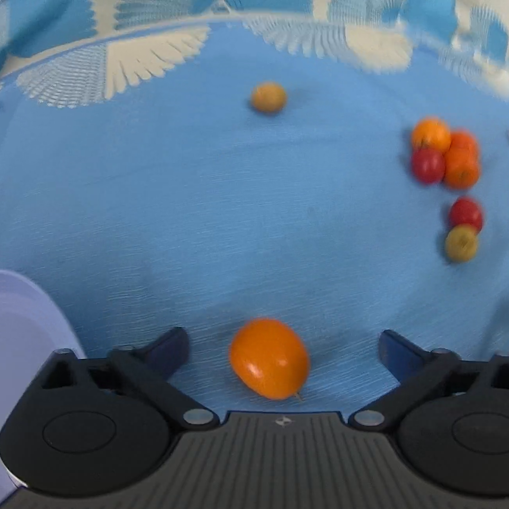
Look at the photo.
1. the orange at x=269, y=356 how wide
Give it in metres. Leave out the unit.
0.038
2. What's the as-the-crow-flies distance from the orange at x=269, y=356 to the red tomato at x=427, y=165, in metres? Leave out the unit.
0.184
3. From where this photo was taken, how far away is the orange at x=269, y=356, in metres? Leave out the unit.
0.118
4. Camera distance of the red tomato at x=427, y=165, in metres? Leave out the unit.
0.201
